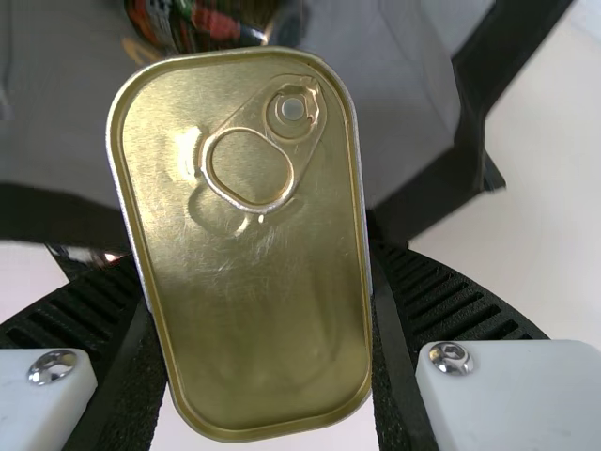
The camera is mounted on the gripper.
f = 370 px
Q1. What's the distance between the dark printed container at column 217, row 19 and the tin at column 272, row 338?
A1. 23.0 centimeters

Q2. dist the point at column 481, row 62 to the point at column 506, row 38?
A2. 1.2 centimeters

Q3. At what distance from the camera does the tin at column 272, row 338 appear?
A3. 9.0 centimeters

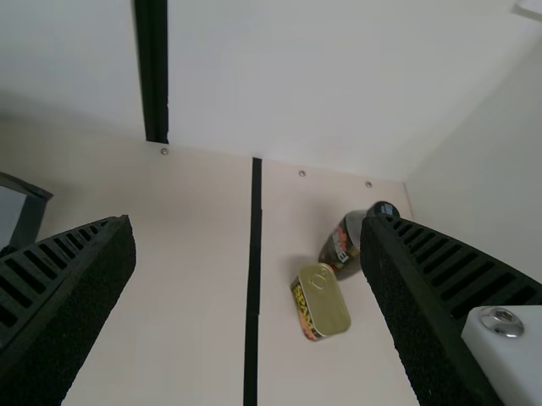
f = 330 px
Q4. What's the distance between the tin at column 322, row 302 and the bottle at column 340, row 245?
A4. 8.2 centimeters

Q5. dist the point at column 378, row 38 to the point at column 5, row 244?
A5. 53.0 centimeters

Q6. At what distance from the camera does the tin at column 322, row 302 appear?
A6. 45.8 centimeters

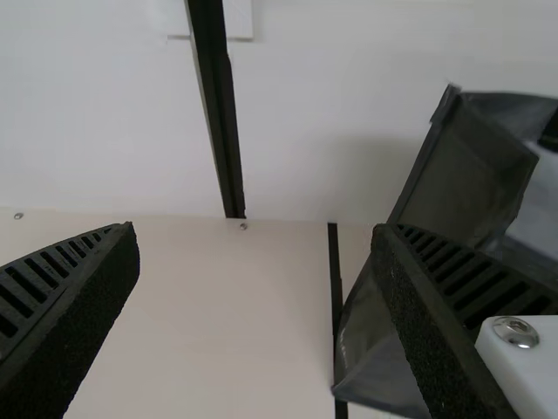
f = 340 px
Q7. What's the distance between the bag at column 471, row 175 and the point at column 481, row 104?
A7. 4.9 centimeters

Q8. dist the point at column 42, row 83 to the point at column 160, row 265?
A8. 32.2 centimeters

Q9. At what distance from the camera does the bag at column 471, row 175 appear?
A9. 22.3 centimeters

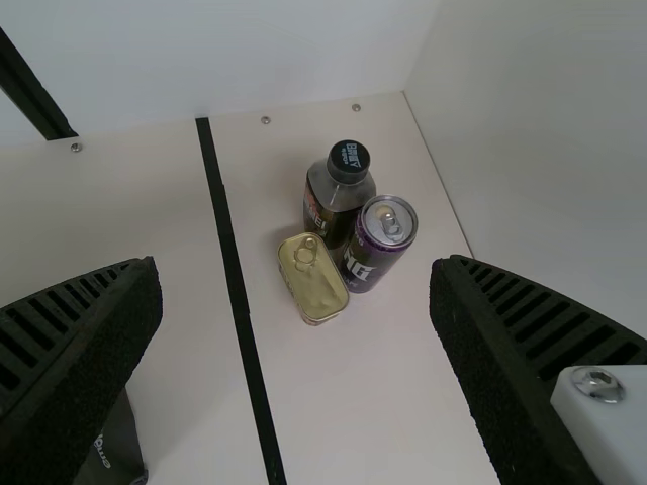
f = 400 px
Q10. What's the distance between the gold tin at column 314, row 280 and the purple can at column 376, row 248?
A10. 10.6 centimeters

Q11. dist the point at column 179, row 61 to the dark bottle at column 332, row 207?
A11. 26.4 centimeters

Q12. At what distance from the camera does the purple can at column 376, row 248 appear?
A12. 36.7 centimeters

